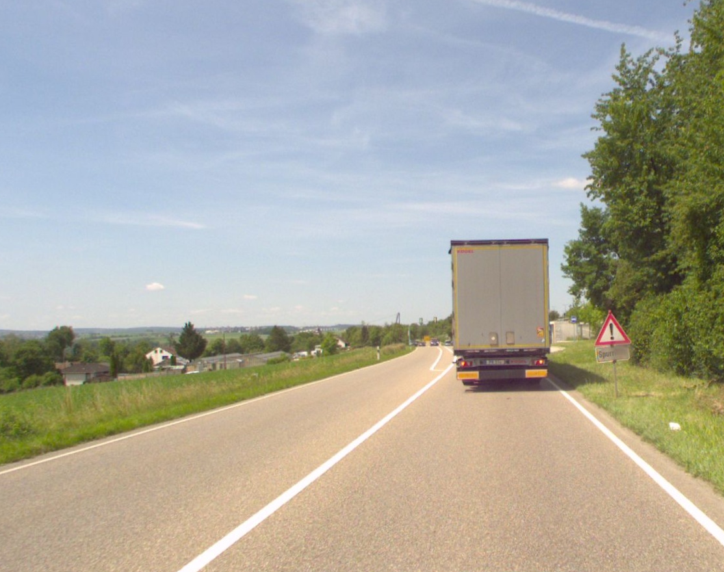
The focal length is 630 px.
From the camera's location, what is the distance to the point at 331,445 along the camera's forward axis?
904cm

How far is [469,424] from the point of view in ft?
33.6

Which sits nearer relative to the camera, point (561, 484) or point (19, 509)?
point (561, 484)

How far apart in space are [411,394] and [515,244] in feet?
15.3

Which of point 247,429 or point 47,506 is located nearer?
point 47,506

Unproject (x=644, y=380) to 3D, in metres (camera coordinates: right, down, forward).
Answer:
(7.73, 2.52, 15.94)

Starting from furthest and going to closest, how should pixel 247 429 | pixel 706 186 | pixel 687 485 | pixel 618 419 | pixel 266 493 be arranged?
1. pixel 706 186
2. pixel 247 429
3. pixel 618 419
4. pixel 266 493
5. pixel 687 485

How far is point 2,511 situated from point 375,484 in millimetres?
3629

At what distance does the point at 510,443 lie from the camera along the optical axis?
26.9 feet

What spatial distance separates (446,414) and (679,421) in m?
4.36

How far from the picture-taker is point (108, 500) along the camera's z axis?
6.85m

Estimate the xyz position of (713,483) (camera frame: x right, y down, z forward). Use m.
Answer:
(3.37, 1.87, 5.41)

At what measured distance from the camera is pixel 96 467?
9.20 meters

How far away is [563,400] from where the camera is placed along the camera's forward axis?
1320 centimetres

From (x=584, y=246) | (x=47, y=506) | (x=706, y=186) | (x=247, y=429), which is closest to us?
(x=47, y=506)

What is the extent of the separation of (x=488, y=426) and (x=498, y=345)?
5.92m

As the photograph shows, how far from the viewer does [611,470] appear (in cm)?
633

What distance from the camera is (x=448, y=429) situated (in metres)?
9.78

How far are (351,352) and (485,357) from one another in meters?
32.7

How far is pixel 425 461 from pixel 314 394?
11616 millimetres

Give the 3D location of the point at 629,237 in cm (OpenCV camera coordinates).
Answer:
(1092, -200, 2425)

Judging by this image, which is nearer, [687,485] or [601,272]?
[687,485]

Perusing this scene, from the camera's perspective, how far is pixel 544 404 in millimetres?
12805
